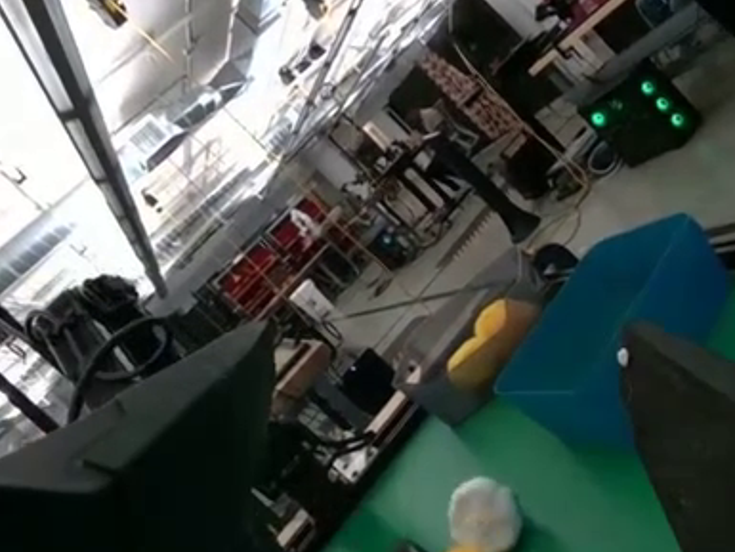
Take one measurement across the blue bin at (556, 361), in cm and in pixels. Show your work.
True size ≈ 19.5 cm
Opposite edges: (551, 432), (695, 222)
Apparent size = √((695 − 551)² + (432 − 222)²) = 255 px
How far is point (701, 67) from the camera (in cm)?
362.7
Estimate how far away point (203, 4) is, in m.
4.32
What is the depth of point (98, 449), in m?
0.06
